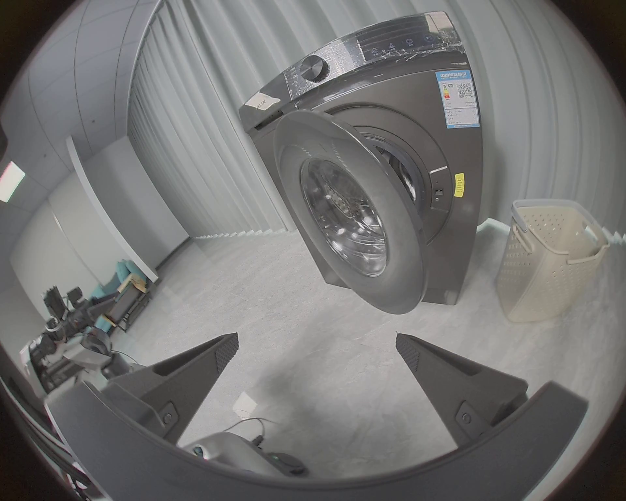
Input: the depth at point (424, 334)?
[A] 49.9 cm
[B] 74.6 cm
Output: A
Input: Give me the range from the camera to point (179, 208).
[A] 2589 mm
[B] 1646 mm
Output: A
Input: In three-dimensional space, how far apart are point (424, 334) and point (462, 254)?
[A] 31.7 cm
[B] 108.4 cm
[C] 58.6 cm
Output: A
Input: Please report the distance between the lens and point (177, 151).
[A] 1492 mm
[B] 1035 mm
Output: A
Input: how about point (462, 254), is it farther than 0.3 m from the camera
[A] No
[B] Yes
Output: B
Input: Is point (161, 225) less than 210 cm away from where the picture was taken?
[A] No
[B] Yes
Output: A
